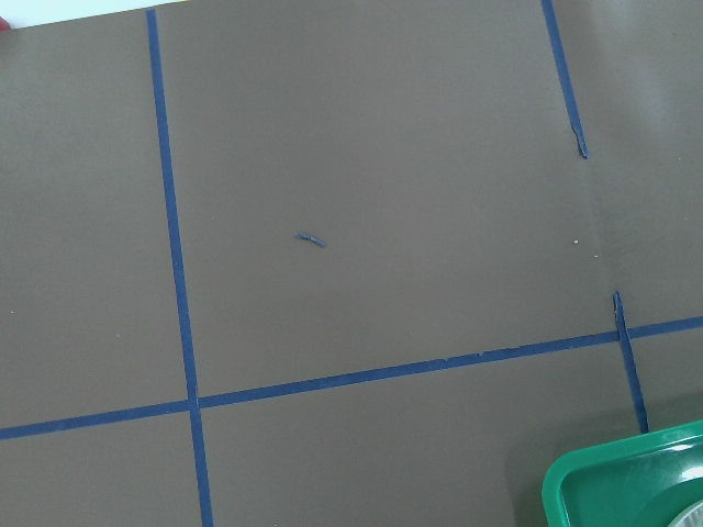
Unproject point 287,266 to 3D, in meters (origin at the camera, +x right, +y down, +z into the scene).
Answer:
(-0.061, 0.001, 0.483)

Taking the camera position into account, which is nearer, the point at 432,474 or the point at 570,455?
the point at 570,455

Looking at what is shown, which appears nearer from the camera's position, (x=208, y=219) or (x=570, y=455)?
(x=570, y=455)

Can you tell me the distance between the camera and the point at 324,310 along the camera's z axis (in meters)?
0.48

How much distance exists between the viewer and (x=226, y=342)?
1.555ft

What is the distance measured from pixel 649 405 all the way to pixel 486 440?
153mm

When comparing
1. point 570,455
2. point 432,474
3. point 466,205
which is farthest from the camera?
point 466,205

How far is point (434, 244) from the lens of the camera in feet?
1.59

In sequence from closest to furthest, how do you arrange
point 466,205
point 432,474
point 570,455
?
point 570,455 → point 432,474 → point 466,205

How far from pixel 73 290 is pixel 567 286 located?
0.47 m

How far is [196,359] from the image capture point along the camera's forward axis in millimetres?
472

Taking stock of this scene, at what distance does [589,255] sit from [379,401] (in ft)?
0.79

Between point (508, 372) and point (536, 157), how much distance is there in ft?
0.68

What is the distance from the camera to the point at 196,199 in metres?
0.49

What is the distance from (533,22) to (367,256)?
0.957ft

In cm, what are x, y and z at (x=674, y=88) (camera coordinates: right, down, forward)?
(32.0, -17.6, 50.2)

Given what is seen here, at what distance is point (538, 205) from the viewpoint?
488 mm

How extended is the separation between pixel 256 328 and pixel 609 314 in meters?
0.33

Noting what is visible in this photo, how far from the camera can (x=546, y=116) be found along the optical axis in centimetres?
50.0

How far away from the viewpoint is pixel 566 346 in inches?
18.52

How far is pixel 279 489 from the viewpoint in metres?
0.46

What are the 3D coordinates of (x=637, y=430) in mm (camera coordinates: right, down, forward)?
(259, 150, 460)
